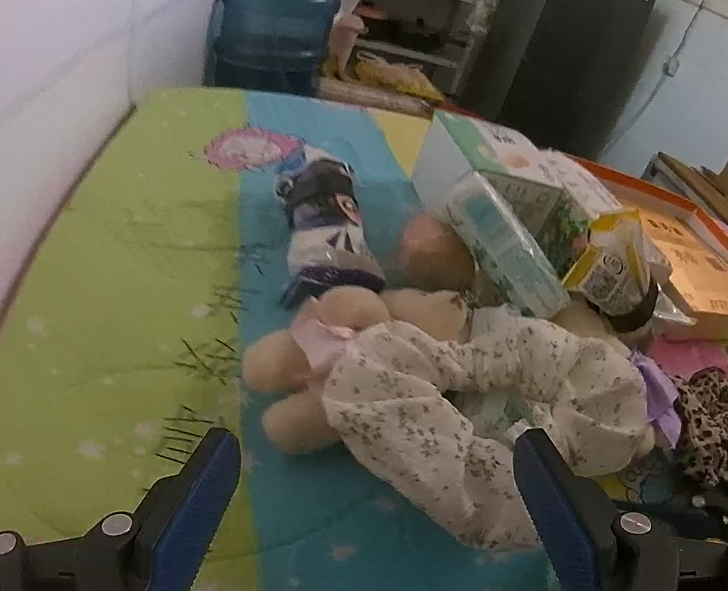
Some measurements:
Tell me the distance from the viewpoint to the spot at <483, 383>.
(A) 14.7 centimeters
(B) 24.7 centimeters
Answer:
A
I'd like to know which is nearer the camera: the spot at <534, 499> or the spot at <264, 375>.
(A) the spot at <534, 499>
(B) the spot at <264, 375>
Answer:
A
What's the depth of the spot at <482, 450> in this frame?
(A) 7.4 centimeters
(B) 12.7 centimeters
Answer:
B
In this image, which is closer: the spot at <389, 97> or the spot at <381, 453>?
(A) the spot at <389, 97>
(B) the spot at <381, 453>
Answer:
B
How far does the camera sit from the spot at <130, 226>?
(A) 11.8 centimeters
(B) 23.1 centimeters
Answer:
B
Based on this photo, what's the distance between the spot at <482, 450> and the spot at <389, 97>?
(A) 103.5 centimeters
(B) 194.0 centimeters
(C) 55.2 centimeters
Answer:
A
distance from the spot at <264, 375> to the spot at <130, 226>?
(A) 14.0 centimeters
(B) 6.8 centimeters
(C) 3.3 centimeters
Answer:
A
